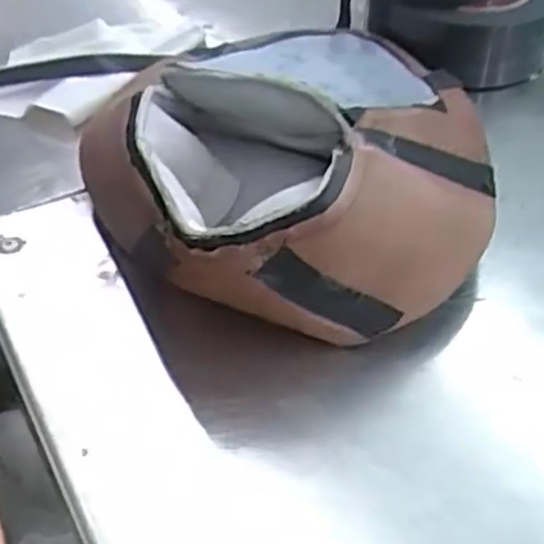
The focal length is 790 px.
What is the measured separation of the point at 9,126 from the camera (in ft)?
1.527

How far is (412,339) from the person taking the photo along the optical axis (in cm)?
34.5

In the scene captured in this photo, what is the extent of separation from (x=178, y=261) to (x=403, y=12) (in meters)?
0.260

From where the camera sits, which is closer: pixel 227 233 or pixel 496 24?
pixel 227 233

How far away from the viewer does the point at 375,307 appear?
1.058 feet

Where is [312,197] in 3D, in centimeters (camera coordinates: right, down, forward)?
(1.5, -2.7, 28.9)

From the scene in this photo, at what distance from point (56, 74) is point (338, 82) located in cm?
16.8

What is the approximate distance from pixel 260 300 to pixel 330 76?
0.680 ft

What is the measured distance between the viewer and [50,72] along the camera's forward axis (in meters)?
0.477

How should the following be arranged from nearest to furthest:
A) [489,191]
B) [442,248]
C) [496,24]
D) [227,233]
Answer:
[227,233], [442,248], [489,191], [496,24]

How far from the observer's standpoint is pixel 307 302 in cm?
31.5

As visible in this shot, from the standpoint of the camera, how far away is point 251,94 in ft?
1.134

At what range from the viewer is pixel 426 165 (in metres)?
0.382

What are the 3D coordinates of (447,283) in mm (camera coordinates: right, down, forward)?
(74, 5, 335)

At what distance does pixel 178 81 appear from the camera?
355 mm

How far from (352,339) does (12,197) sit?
7.80 inches

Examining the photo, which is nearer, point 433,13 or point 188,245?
point 188,245

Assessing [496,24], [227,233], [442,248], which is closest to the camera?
[227,233]

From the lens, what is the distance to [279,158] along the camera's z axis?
1.310 ft

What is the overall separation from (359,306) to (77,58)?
0.858 ft

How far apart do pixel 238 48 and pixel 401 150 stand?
15.4 centimetres

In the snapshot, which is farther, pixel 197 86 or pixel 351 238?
pixel 197 86

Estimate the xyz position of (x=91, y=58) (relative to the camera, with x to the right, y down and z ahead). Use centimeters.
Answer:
(-10.9, -12.9, 48.0)
